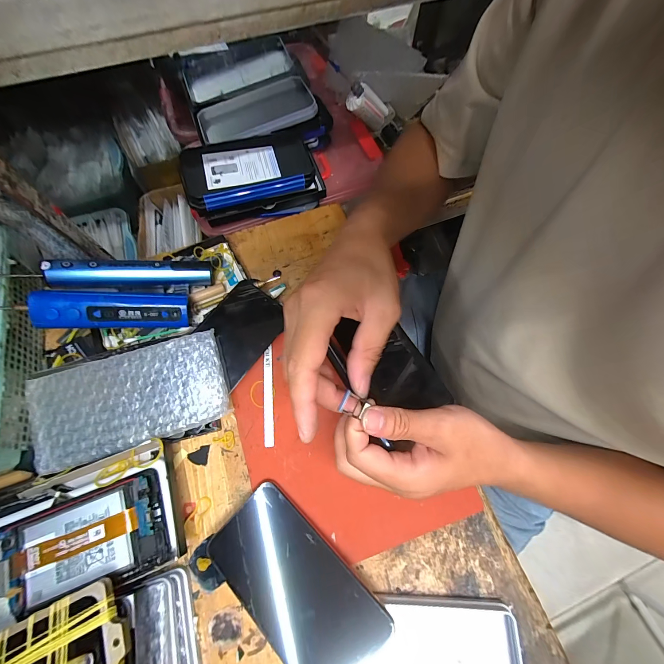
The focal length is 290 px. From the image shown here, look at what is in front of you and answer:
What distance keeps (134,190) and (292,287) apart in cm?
42.3

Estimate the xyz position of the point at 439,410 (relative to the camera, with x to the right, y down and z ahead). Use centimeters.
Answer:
(8.0, 5.8, 21.5)

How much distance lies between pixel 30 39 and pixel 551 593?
1330 millimetres

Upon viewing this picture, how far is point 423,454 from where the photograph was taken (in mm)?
206

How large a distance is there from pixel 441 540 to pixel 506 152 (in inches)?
13.66

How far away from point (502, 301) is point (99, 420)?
0.395m

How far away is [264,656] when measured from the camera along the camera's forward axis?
236 millimetres

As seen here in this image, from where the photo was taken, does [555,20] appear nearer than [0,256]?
Yes

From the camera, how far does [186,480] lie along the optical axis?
28.4 cm

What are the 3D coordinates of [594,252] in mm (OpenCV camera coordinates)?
(181, -55, 199)

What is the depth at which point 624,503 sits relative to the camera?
22.8cm

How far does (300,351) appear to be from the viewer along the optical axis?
0.170m

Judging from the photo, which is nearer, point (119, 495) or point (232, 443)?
point (119, 495)

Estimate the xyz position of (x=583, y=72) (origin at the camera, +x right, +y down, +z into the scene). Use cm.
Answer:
(15.9, -16.4, 18.3)

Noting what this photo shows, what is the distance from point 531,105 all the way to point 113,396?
0.428 metres

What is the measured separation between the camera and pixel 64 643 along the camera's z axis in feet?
0.626

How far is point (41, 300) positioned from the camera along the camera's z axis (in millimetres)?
267

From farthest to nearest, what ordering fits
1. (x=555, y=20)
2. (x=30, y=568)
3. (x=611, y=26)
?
1. (x=30, y=568)
2. (x=555, y=20)
3. (x=611, y=26)

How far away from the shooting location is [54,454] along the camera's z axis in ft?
0.862

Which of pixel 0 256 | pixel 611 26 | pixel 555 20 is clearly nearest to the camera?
pixel 611 26

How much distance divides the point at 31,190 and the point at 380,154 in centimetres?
44.6

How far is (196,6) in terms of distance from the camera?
0.661 feet

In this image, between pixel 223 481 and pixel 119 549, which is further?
pixel 223 481
